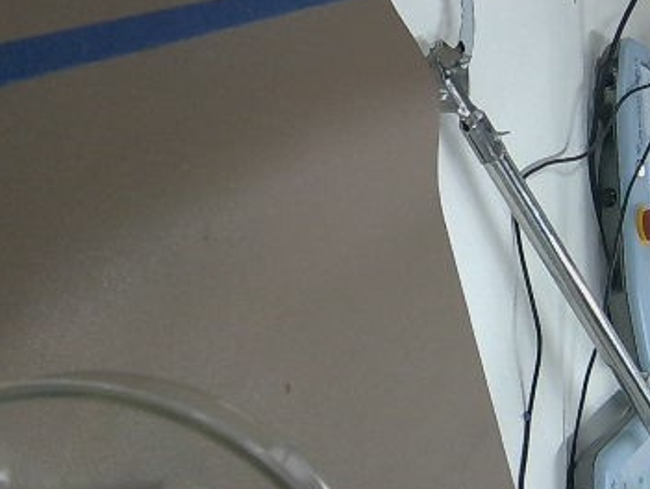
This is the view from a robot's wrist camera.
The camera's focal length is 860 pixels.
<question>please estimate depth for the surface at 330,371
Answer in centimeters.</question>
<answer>29.5 cm</answer>
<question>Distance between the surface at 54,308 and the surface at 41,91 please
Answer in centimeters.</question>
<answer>5.5 cm</answer>
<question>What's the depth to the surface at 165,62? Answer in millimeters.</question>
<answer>249 mm</answer>
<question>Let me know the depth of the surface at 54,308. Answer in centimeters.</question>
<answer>21.5 cm</answer>
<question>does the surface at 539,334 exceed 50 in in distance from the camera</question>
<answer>no</answer>
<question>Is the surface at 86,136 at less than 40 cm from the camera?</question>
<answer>yes</answer>
